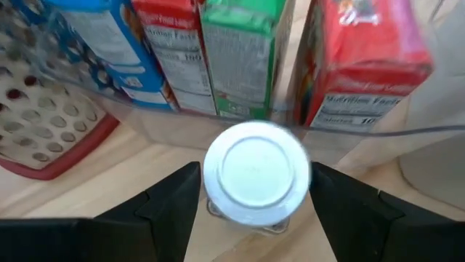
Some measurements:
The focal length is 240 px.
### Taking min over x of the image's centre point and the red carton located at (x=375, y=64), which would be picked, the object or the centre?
the centre

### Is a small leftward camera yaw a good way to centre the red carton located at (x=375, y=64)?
no

